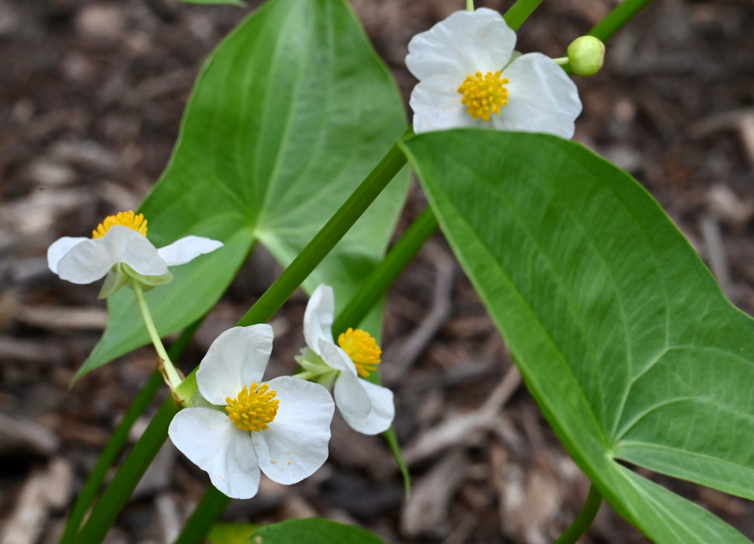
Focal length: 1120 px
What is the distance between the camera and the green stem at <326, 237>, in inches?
Maybe 8 in.
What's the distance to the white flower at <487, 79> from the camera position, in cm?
About 21 cm from the camera.
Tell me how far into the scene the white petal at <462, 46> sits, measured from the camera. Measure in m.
Approximately 0.21 m.
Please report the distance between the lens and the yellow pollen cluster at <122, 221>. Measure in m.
Looks like 0.23 m.
